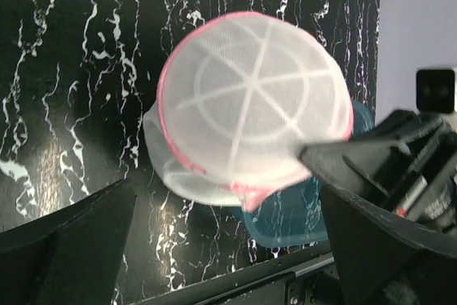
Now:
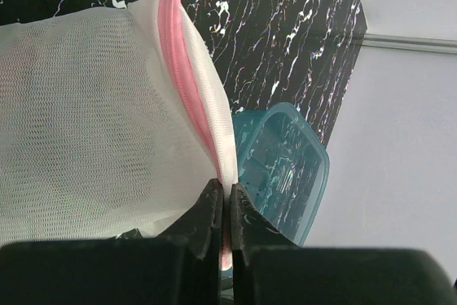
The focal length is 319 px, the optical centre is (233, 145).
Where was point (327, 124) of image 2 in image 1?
[367, 74]
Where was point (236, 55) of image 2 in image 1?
hidden
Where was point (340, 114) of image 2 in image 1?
[379, 59]
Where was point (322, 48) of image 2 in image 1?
[326, 5]
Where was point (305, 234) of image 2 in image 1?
hidden
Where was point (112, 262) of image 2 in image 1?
on the gripper
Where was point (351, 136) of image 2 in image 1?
[400, 77]
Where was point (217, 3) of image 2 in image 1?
[188, 16]
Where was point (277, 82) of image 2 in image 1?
hidden
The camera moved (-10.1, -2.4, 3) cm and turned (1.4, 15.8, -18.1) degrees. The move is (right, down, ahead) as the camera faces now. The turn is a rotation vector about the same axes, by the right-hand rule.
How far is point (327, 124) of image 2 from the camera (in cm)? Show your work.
In image 1: (367, 74)
Lens distortion: small
Corrected for the turn = (367, 74) rotated by (-1.4, -15.8, 18.1) degrees = (286, 116)
Parallax in x = 286 - 327 = -41 px
Pixels from centre = 286 - 233 = 53 px
Depth = (focal length * move right - pixels from centre * move ahead) / parallax = (319 * (-10.1) - 53 * 3) / (-41) = (-3221.9 - 159) / (-41) = -3380.9 / (-41) = 82.5 cm
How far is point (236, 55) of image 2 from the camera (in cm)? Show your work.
In image 1: hidden, so can't triangulate
Estimated depth ~ 44.1 cm
